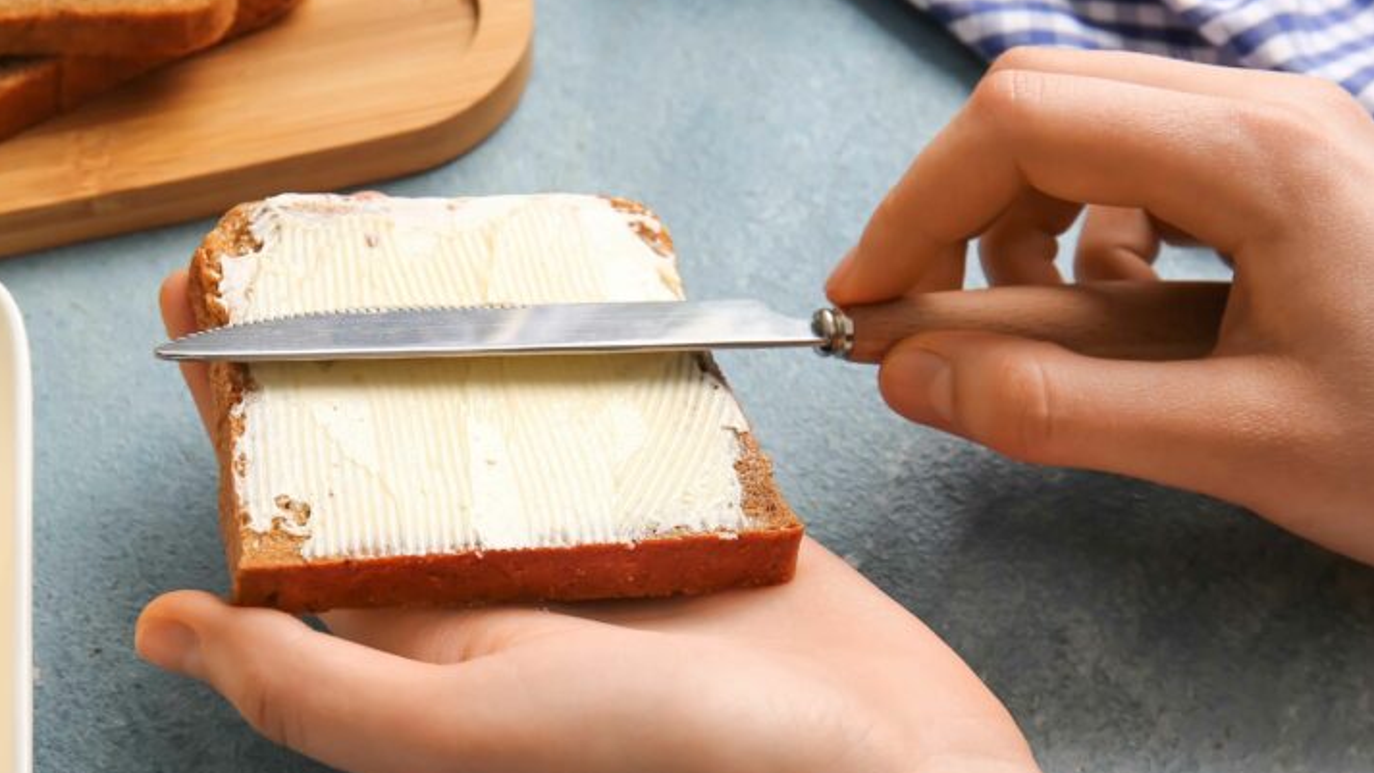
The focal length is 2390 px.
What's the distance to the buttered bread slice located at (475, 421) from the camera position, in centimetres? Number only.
44.9
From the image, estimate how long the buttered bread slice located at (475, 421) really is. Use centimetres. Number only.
11.9
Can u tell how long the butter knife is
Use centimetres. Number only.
20.6
